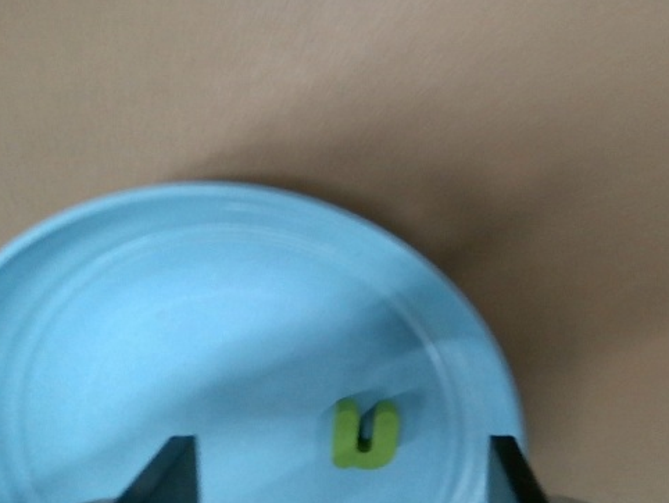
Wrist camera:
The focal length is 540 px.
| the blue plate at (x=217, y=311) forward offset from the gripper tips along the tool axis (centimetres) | 2.3 |
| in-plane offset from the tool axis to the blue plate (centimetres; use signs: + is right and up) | -4.5, +3.9 |
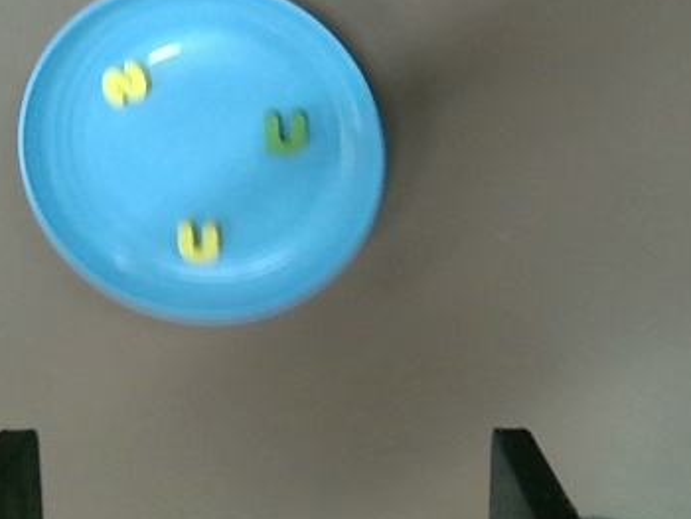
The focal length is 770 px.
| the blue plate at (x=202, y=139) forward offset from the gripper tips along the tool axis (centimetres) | 27.4 |
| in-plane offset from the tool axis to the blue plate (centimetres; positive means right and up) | -5.4, +4.8 |
